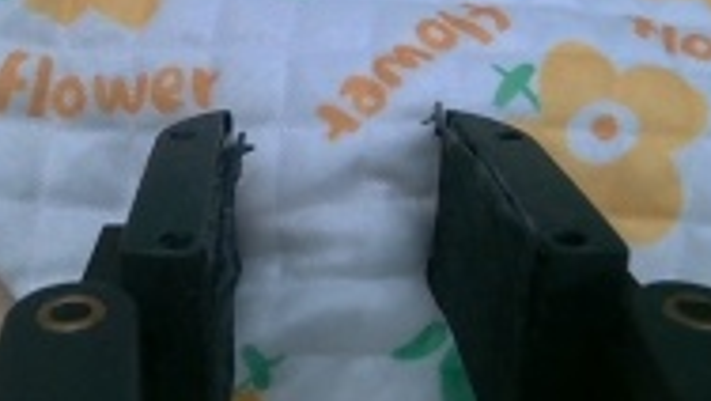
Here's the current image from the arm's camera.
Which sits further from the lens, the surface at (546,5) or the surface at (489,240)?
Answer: surface at (546,5)
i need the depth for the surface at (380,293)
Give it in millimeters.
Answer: 93
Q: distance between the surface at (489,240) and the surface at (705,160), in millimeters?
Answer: 34
